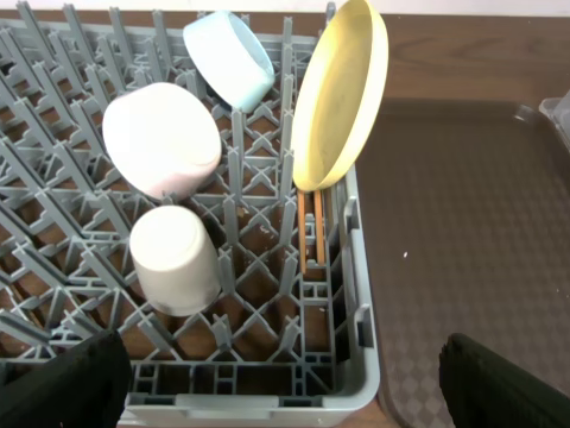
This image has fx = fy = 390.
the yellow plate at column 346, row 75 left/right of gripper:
right
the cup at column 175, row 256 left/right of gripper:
left
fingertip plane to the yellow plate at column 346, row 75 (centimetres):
35
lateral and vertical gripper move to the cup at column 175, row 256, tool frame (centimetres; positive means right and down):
(-8, 8)
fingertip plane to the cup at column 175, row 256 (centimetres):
17
